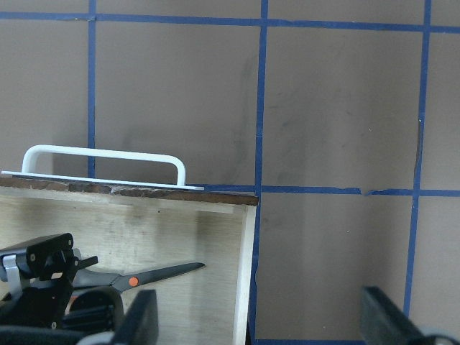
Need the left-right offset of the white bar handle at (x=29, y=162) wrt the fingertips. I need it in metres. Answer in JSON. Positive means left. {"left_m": 0.222}
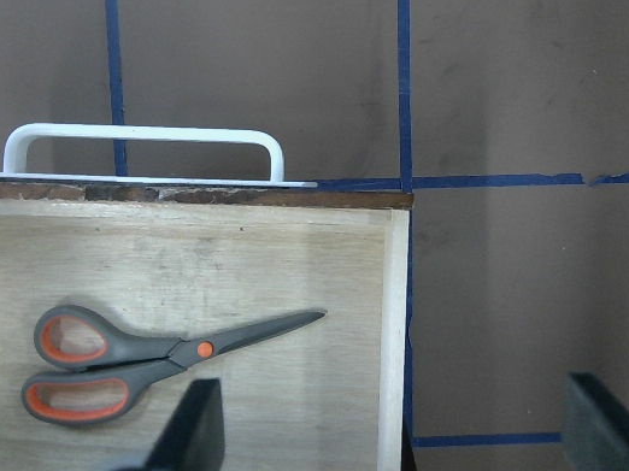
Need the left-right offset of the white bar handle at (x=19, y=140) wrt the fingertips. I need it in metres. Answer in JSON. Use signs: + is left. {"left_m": 0.209}
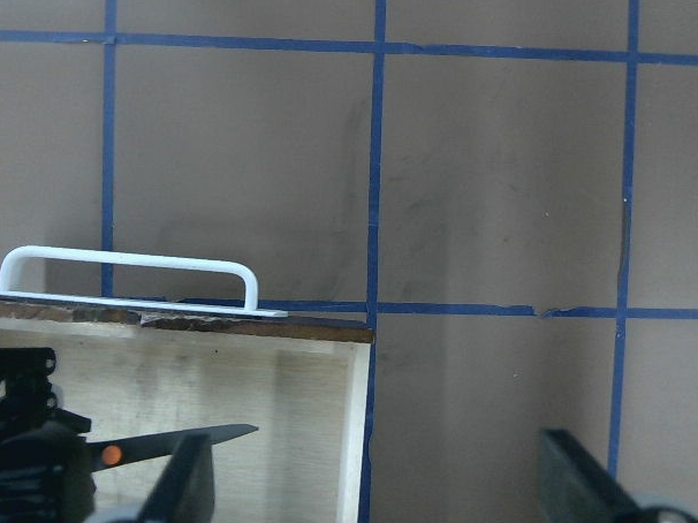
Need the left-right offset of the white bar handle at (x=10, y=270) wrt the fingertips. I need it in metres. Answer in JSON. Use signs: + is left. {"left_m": 0.222}
